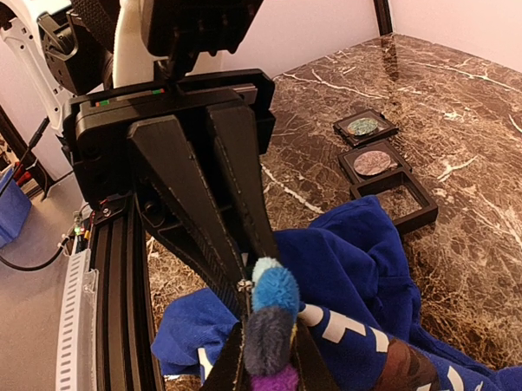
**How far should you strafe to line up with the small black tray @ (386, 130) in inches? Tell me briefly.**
Maybe 6.1 inches right.

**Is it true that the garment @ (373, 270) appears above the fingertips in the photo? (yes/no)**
Yes.

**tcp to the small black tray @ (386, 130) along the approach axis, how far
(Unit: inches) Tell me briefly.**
About 12.1 inches along the axis.

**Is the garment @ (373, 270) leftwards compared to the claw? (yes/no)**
No

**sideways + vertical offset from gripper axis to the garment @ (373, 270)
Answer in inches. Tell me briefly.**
Move 3.1 inches right and 2.5 inches down.

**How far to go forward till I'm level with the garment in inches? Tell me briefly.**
3.9 inches or so.

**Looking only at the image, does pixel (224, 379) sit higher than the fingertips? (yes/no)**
No.

